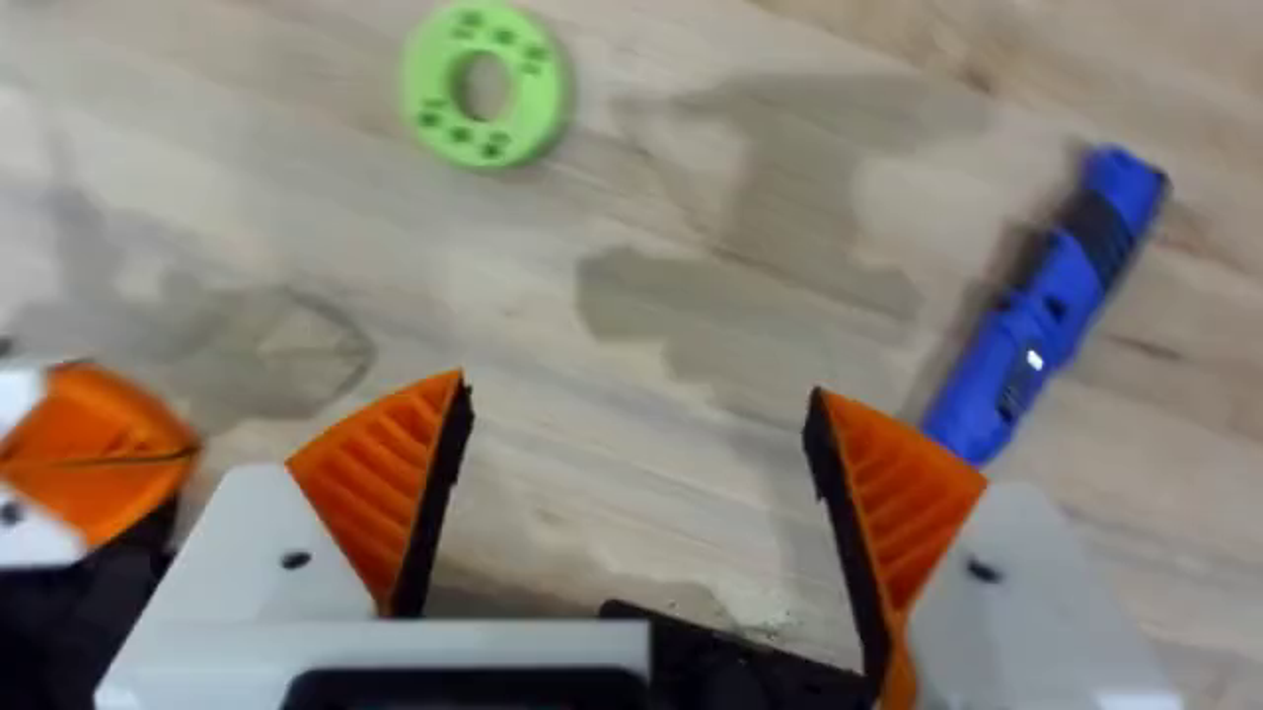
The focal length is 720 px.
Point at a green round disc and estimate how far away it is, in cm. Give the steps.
Position in the image: (476, 28)
Endpoints: (403, 83), (567, 83)
Size in pixels = 567 - 403 = 164 px
True size ≈ 9.0 cm
Distance = focal length × true size / size in pixels = 720 × 9.0 / 164 = 39.5 cm
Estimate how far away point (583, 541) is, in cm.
49.0
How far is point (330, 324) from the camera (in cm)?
45.5
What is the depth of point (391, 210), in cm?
43.4
